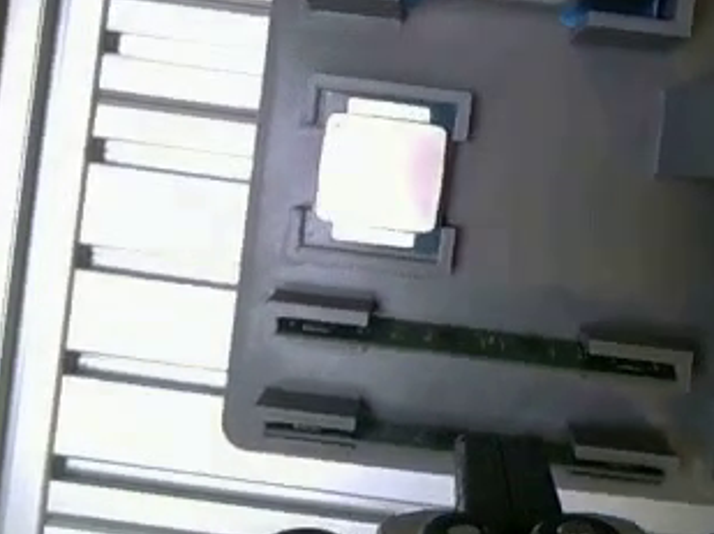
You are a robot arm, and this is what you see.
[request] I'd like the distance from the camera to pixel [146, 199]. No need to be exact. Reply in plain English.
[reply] 34cm or so.
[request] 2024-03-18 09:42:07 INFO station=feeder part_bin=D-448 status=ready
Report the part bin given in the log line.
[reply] The part bin is D-448.
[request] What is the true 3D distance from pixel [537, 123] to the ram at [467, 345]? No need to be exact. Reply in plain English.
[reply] It comes to 8cm.
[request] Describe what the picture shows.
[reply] A grey tray holding a square processor chip and two thin green circuit boards sits on a slatted metal surface, with a dark gripper at the bottom edge.
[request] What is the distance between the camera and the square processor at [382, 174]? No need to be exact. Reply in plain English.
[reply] Its depth is about 31cm.
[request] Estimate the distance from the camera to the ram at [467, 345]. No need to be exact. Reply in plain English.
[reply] 32cm or so.
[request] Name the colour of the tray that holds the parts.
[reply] Grey
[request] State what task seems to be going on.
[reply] A robot gripper seems to be handling computer parts held in a tray.
